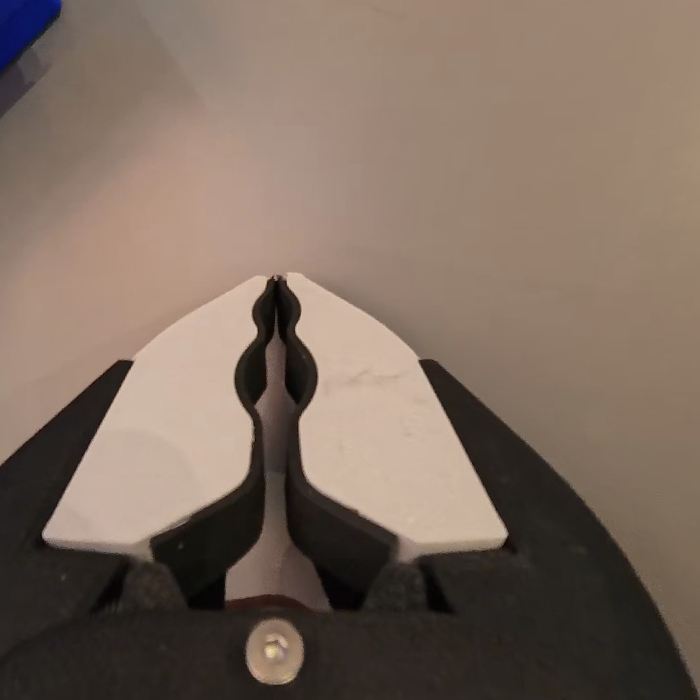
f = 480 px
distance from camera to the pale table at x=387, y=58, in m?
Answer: The pale table at x=387, y=58 appears at a camera distance of 0.140 m.
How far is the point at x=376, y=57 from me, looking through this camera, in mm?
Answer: The estimated depth of the point at x=376, y=57 from the camera is 141 mm.
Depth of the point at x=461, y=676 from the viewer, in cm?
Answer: The estimated depth of the point at x=461, y=676 from the camera is 5.2 cm.
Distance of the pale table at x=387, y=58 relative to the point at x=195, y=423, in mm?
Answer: The point at x=195, y=423 and the pale table at x=387, y=58 sit about 123 mm from each other.
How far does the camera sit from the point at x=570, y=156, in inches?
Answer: The point at x=570, y=156 sits 5.3 in from the camera.
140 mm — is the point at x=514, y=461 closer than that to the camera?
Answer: Yes
